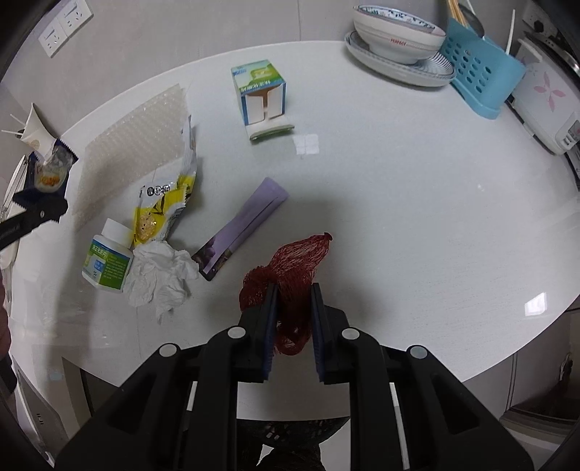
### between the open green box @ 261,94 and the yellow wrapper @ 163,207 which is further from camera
the open green box

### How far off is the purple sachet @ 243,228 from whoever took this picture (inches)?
7.3 inches

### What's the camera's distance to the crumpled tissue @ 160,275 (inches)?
6.4 inches

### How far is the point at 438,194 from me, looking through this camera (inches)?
7.5 inches

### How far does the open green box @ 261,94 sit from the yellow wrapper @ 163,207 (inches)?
5.7 inches

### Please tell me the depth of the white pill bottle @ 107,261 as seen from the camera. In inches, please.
5.9 inches

